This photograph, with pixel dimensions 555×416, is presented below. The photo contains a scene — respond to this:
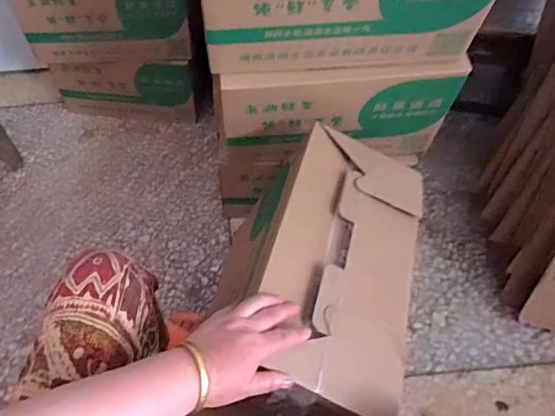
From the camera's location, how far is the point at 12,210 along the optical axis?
1079mm

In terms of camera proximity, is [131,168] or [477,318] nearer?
[477,318]

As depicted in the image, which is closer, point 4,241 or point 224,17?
point 224,17

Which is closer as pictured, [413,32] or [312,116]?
[413,32]

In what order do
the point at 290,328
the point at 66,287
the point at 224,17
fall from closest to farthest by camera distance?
the point at 66,287, the point at 290,328, the point at 224,17

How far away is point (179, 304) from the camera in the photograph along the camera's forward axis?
999mm

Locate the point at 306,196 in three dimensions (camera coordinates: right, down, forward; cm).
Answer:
(3.6, -1.9, 65.2)

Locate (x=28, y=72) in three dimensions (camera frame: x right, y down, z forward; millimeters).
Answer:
(-812, -440, 1388)

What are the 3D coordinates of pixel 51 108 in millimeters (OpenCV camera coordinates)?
(-658, -289, 1257)

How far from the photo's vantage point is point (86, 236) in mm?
1055

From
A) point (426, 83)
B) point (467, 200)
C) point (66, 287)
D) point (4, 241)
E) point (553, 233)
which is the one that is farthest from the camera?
point (467, 200)

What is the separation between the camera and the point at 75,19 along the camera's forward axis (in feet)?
3.093

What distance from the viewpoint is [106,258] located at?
508mm

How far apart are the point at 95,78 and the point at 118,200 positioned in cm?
32.5

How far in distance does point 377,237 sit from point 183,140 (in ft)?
2.355

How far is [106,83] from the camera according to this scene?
44.57 inches

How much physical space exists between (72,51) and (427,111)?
79.7 cm

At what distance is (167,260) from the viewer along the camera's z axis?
104.5 centimetres

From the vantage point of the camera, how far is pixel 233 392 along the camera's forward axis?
472 millimetres

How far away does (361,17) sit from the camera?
624mm

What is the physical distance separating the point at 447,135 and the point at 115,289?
3.272 feet

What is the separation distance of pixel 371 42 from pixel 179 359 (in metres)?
0.497

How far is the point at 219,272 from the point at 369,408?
549 mm
